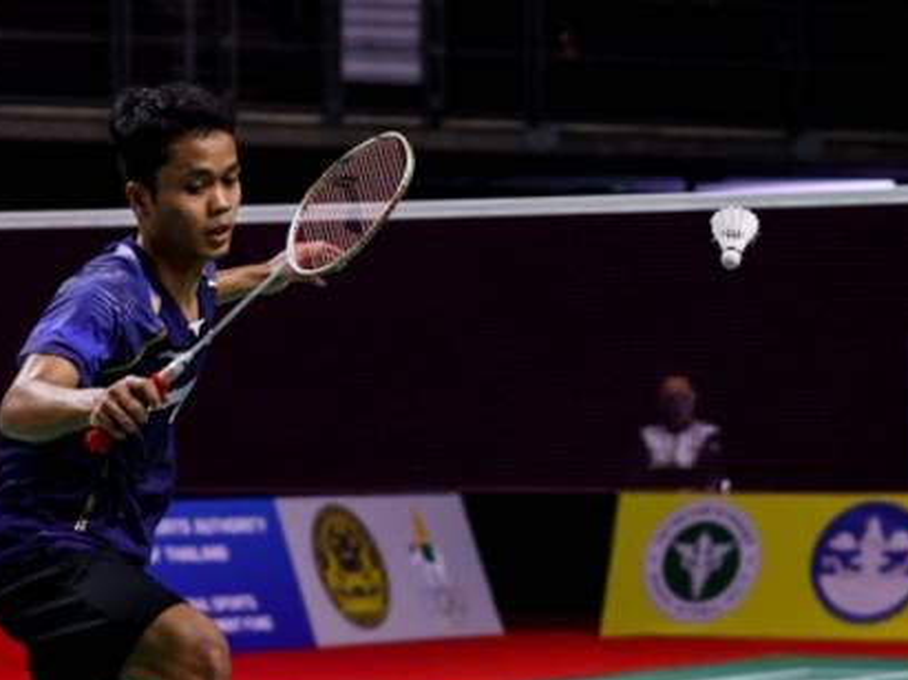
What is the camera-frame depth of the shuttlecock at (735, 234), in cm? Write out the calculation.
Opposite edges: (734, 205), (734, 270)
Real span across the view: about 22.3 cm
Span in pixels = 270 - 205 = 65 px
Focal length: about 3050 px
Distance from the camera = focal length * real span / span in pixels = 3050 * 22.3 / 65 = 1046.4 cm
